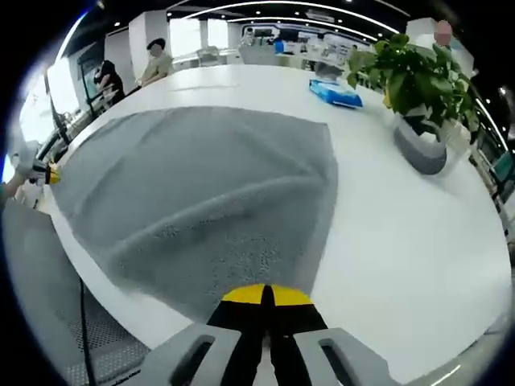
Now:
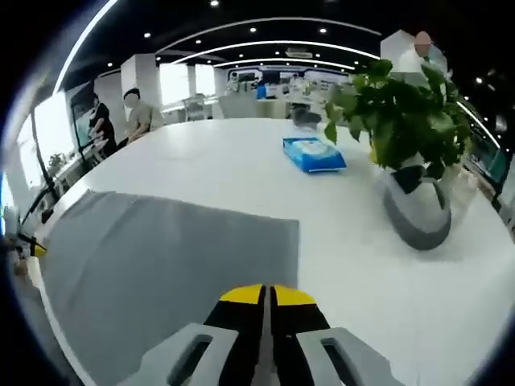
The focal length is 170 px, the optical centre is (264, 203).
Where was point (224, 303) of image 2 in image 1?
on the gripper
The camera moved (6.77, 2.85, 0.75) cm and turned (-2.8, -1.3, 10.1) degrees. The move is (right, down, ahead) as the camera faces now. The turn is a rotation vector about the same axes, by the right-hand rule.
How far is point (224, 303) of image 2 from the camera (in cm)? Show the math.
Same point in image 1: it moves with the camera, so can't triangulate
Depth by eye ~ 7.7 cm
